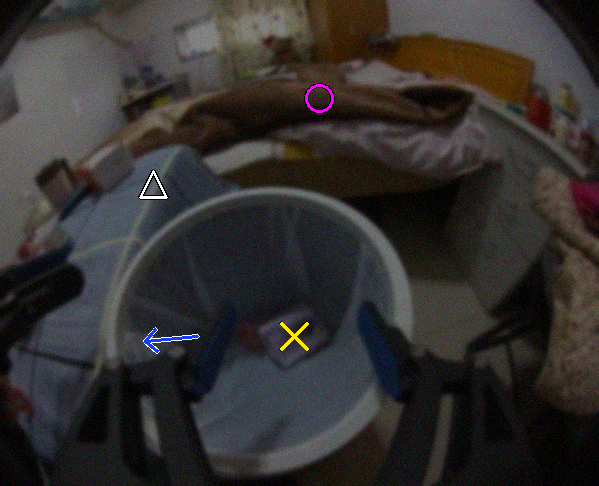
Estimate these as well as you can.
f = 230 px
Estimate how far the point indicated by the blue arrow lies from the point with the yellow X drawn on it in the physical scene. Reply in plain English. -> Roughly 16.2 cm.
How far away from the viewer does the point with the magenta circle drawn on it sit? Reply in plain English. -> That's 51.0 cm.
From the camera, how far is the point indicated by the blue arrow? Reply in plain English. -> Close to 16.3 cm.
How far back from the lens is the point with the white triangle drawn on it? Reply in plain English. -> Looks like 30.4 cm.
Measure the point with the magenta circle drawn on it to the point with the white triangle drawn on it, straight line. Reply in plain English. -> Around 45.8 cm, point to point.
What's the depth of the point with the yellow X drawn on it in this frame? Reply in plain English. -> 25.3 cm.
